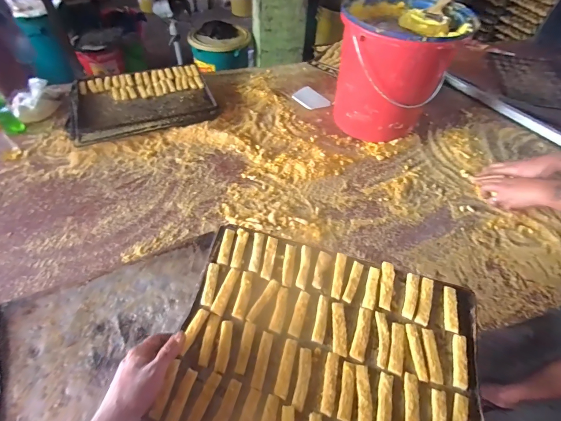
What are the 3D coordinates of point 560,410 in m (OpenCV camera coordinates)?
(1.109, 0.794, 1.191)

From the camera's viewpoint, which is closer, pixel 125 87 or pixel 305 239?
pixel 305 239

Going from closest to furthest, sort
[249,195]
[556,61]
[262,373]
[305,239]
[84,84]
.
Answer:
[262,373] < [305,239] < [249,195] < [84,84] < [556,61]

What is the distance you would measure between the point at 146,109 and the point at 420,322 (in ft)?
3.287

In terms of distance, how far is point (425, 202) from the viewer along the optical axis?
0.823 meters

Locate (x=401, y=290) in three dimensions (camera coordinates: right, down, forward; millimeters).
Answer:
(204, 134, 497)

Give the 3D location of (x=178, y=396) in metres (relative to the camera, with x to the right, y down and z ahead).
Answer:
(-0.136, 0.249, 0.387)

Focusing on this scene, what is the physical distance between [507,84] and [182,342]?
1.612 m

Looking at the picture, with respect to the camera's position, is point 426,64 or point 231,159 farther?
point 231,159

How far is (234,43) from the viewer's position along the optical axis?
2036 millimetres

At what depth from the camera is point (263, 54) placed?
2.044 meters

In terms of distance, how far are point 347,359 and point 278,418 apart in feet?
0.411

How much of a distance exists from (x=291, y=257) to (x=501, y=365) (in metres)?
1.411

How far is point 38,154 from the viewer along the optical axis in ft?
2.835

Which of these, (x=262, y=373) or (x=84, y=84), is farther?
(x=84, y=84)

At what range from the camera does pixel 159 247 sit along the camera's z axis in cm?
68.7

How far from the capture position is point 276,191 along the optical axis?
821mm

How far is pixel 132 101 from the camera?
1004 mm

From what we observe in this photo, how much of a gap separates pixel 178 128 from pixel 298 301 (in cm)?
71.9

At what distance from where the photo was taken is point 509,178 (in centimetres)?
80.8

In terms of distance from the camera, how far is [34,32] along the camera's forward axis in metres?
2.029

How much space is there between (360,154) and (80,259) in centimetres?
82.0

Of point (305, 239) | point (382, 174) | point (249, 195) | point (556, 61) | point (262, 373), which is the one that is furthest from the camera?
point (556, 61)
